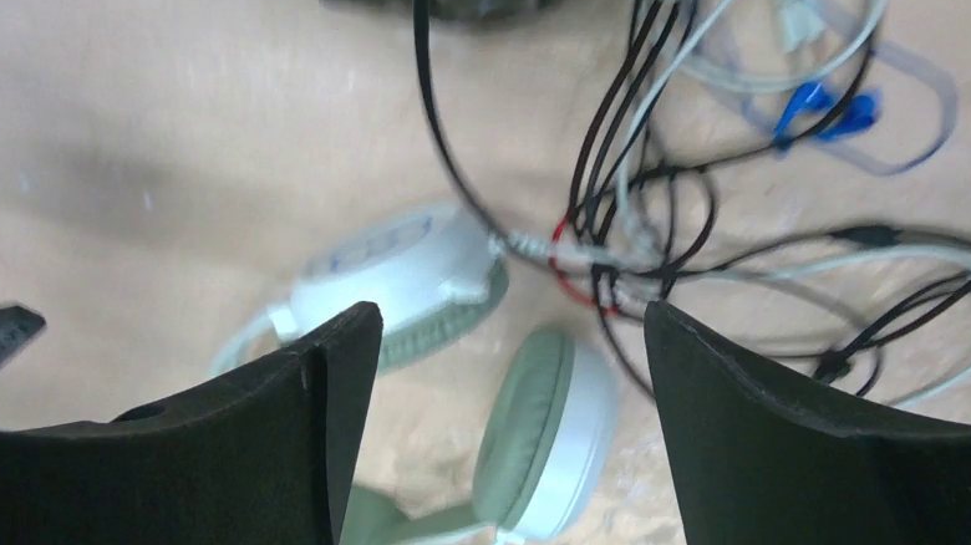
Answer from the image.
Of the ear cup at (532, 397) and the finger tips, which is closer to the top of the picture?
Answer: The finger tips.
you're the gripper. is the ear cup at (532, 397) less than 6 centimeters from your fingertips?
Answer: No.
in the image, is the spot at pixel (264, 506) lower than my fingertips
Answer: Yes.
